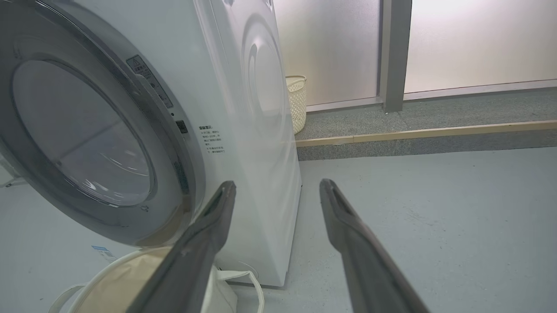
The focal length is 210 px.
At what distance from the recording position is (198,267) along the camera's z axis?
6.8 cm

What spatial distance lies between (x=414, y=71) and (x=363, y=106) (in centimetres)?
30.3

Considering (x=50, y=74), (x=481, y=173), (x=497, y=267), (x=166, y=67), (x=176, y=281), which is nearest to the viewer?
(x=176, y=281)

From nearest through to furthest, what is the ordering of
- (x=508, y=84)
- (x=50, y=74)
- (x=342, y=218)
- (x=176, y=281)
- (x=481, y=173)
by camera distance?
1. (x=176, y=281)
2. (x=342, y=218)
3. (x=50, y=74)
4. (x=481, y=173)
5. (x=508, y=84)

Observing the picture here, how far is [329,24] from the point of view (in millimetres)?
1017

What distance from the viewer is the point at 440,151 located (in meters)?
0.932

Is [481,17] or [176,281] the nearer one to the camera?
[176,281]

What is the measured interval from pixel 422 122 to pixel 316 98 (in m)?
0.547

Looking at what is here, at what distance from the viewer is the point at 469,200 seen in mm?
702

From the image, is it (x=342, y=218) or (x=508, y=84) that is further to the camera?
(x=508, y=84)

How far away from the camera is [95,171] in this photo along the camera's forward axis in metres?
0.485

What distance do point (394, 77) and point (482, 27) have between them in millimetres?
429

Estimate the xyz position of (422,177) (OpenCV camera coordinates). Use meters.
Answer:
(0.584, 0.087, 0.842)

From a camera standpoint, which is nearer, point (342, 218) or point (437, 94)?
point (342, 218)

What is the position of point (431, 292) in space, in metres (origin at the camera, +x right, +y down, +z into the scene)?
(0.375, 0.334, 0.499)

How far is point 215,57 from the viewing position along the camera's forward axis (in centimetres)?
28.7

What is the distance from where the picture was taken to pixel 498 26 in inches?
35.44

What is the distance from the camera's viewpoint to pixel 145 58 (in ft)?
0.956

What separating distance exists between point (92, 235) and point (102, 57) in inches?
23.90

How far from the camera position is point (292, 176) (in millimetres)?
742

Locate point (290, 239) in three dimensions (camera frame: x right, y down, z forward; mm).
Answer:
(45, 262, 662)

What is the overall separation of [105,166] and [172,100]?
0.941 feet

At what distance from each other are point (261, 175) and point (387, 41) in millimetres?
947
